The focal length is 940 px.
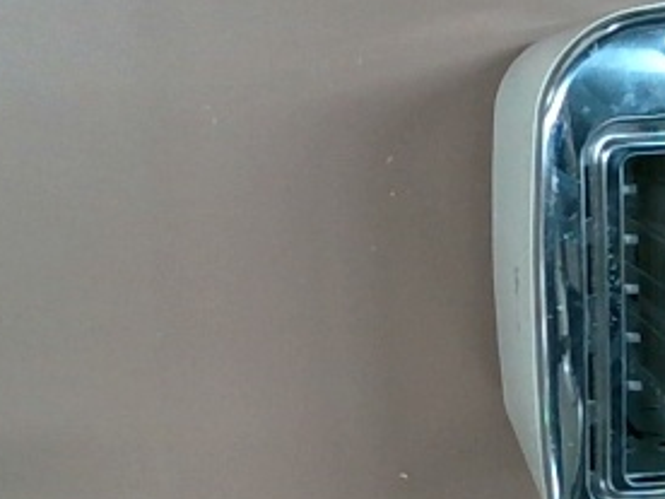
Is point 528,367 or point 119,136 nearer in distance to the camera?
point 528,367

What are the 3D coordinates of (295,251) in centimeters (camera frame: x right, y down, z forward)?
(-2.2, 0.2, 55.6)

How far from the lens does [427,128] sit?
543 mm

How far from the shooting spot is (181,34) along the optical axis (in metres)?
0.540

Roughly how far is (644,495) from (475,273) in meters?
0.195

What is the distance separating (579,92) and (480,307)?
0.220m

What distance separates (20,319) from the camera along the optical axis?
568 millimetres

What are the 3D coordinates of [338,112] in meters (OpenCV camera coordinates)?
(0.004, -0.078, 0.543)

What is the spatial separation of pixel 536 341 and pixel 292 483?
248mm

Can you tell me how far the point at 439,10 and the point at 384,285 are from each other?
0.527ft

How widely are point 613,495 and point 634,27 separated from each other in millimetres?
192

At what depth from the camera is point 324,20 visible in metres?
0.536

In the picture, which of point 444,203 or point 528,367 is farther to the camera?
point 444,203

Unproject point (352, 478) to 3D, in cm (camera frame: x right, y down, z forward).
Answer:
(1.3, 14.3, 57.7)

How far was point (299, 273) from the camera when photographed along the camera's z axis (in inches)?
21.97

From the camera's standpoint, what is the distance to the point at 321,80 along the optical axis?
0.541 m

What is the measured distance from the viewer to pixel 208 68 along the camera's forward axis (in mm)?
542

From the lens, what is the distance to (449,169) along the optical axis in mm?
546

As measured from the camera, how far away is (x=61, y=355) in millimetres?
571

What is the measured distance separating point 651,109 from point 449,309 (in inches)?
8.89

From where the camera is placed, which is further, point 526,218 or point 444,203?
point 444,203
